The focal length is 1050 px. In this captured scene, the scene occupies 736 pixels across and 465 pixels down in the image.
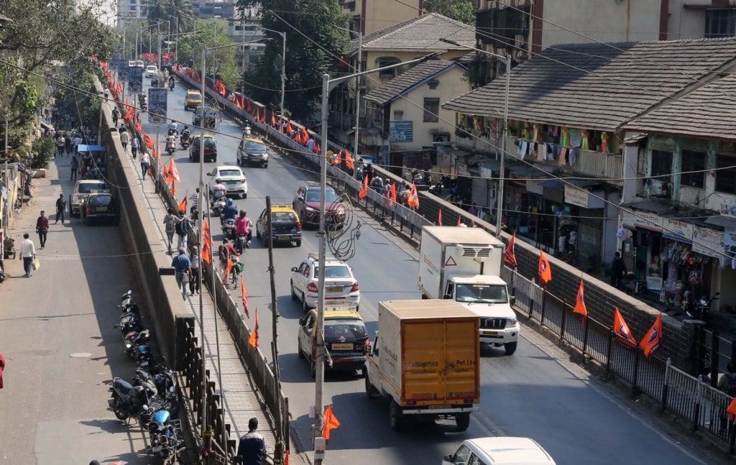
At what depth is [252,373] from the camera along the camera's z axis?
24.6 metres

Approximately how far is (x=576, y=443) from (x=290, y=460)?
5.65 m

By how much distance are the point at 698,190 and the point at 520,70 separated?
19.2m

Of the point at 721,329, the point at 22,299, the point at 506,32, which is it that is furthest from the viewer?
the point at 506,32

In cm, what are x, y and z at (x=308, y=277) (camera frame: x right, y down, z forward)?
(-166, 127, 2933)

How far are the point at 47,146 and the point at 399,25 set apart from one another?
2776cm

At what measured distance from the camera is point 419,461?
1939cm

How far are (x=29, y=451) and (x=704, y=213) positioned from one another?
20.9m

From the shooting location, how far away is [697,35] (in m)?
51.1

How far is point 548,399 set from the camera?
76.6 ft

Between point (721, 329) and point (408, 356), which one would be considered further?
point (721, 329)

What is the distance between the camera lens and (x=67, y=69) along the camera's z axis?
64.4 meters

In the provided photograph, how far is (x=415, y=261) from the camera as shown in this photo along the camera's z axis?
37.2 meters

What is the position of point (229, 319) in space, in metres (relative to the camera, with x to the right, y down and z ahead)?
(-3.84, 2.41, 29.11)

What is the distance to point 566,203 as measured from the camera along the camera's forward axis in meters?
42.2

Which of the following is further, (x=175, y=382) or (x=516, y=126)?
(x=516, y=126)

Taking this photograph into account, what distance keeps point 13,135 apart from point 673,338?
3432 centimetres

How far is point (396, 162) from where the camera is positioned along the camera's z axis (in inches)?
2569

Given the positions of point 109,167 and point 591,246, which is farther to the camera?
point 109,167

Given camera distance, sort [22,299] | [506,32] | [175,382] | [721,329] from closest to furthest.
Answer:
[175,382] → [721,329] → [22,299] → [506,32]

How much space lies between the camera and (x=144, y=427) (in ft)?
75.0

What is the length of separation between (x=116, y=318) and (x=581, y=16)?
29.4 meters

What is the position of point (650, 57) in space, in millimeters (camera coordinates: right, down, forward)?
(11207, -6967, 41688)
